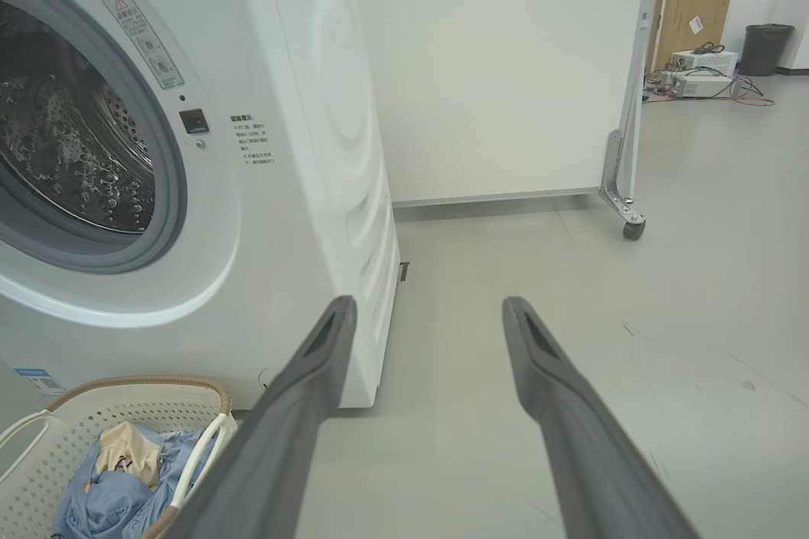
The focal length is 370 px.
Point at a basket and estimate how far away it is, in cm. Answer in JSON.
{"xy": [176, 404], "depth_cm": 51.1}
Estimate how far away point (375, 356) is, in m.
0.582
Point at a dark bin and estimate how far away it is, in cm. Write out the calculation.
Pixel: (768, 36)
Opposite edges: (743, 46), (781, 53)
Apparent size = sqrt((781 - 743)^2 + (53 - 46)^2) = 39 px
Actual size: about 21.0 cm
Distance = focal length * actual size / apparent size = 370 * 21.0 / 39 = 199.2 cm
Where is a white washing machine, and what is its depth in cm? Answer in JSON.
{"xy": [190, 160], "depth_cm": 36.5}
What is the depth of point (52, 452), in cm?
47.2
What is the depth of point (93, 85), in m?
0.581
